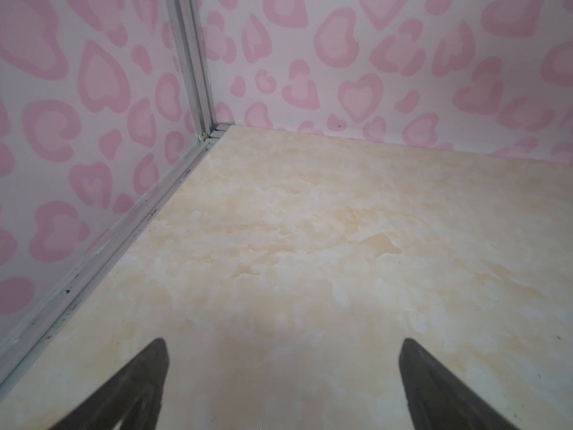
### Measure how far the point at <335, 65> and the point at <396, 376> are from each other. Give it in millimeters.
403 millimeters

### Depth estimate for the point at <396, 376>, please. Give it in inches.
7.0 inches

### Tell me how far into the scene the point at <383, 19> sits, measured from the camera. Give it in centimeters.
34.6 centimeters

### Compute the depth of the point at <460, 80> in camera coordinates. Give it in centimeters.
37.1 centimeters

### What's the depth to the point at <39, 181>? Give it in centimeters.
24.3 centimeters

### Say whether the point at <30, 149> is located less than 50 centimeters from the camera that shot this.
Yep

